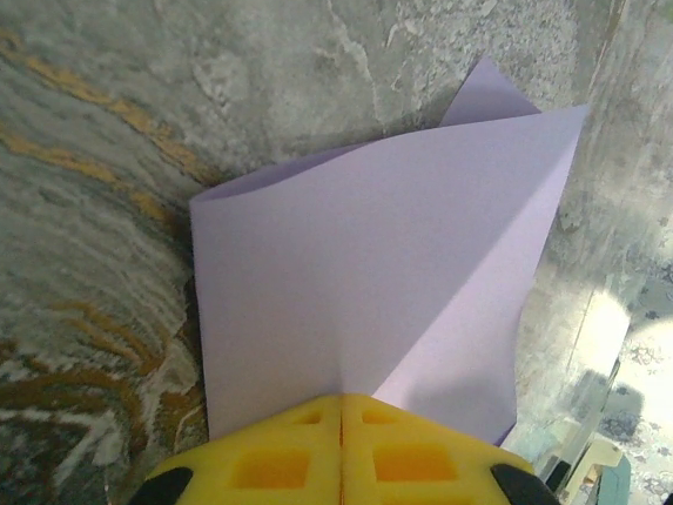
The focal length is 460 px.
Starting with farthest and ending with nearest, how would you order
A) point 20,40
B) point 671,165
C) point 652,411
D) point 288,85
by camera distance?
point 652,411 → point 671,165 → point 288,85 → point 20,40

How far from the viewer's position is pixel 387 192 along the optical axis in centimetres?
8.4

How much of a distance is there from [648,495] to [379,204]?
0.757 metres

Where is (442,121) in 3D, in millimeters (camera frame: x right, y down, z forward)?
(21, -26, 91)

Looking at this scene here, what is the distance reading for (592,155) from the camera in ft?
0.595

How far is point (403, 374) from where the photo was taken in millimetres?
113

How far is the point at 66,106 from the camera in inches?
1.65

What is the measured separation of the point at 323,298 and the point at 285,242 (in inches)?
0.62

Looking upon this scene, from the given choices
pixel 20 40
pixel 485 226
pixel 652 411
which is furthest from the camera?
pixel 652 411

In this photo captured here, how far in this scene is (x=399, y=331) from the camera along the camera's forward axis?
0.105 m

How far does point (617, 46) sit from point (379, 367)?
0.144 m

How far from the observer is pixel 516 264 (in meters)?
0.147

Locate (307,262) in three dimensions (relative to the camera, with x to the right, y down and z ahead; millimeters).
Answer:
(-5, 2, 74)

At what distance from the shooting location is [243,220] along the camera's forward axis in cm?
6.1

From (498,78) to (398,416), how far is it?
0.246 ft

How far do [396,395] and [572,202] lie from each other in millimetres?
117

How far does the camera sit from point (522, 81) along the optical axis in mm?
112

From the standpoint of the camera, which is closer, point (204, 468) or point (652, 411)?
point (204, 468)

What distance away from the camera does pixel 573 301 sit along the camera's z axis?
24.7cm

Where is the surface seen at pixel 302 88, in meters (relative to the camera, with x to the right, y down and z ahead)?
(-0.005, -0.022, 0.062)

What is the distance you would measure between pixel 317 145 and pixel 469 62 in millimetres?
44

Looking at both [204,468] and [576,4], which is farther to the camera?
[576,4]
